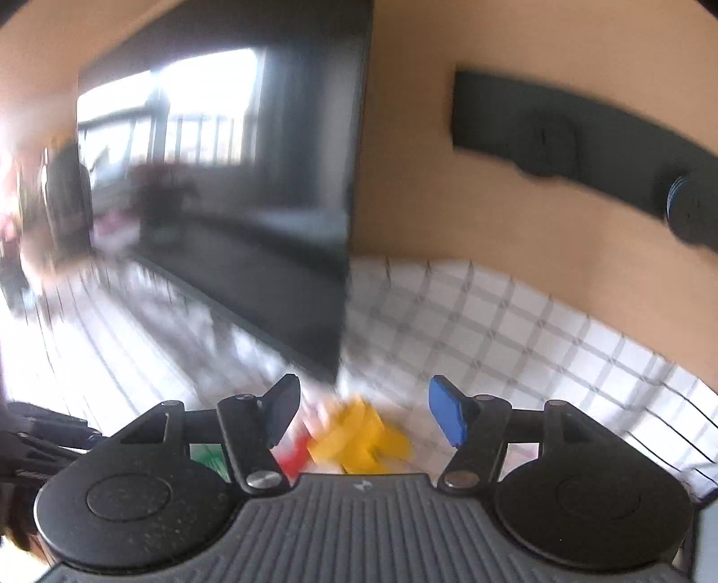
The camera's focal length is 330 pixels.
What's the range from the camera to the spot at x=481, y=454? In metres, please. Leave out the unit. 0.063
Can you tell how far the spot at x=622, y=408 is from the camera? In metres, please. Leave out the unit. 0.277
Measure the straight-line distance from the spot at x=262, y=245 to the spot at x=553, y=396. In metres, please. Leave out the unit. 0.356
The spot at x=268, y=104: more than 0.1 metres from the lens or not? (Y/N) Y
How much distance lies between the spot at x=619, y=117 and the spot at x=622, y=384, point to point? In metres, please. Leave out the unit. 0.270
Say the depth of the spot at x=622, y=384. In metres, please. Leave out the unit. 0.276
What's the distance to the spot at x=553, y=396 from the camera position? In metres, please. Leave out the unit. 0.326
